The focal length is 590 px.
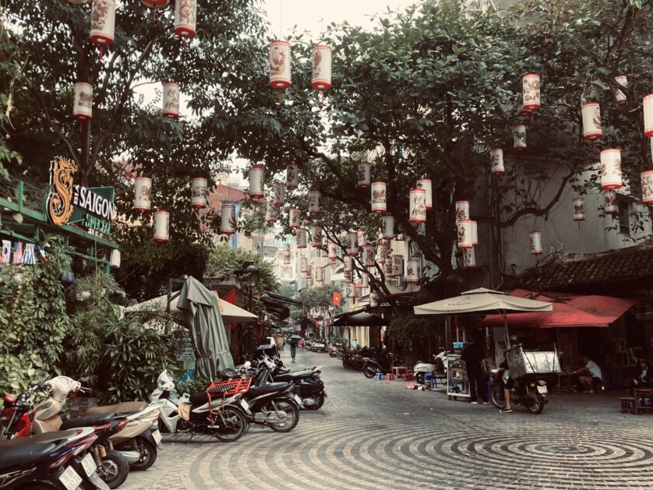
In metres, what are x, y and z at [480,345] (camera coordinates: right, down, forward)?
(3.73, 2.44, 14.17)

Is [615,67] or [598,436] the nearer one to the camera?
[598,436]

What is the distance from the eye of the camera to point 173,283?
64.1 feet

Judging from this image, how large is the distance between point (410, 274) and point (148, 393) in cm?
1283

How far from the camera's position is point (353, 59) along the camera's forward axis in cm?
1443

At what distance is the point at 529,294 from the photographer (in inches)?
610

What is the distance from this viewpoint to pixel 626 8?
12.2 m

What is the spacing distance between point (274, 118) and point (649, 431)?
9.64 m

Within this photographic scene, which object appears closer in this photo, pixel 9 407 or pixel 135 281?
pixel 9 407

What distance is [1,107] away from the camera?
8.36 meters

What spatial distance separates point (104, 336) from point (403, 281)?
22427mm

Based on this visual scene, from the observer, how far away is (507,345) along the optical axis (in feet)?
43.2

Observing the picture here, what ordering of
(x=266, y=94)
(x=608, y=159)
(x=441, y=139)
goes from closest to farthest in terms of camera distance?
(x=608, y=159) → (x=266, y=94) → (x=441, y=139)

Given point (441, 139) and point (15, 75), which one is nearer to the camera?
point (15, 75)

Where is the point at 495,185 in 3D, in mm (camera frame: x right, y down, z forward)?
(5596, -1953, 19381)

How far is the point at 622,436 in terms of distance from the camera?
29.5 ft

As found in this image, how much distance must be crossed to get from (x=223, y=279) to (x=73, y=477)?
21777mm

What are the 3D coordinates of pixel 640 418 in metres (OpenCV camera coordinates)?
(6.00, 3.32, 11.05)

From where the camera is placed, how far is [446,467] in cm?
705

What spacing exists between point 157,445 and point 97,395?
2097 mm

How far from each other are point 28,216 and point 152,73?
5.74m

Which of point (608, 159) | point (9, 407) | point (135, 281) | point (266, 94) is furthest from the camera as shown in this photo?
point (135, 281)

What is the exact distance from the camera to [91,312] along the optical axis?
9.16 meters
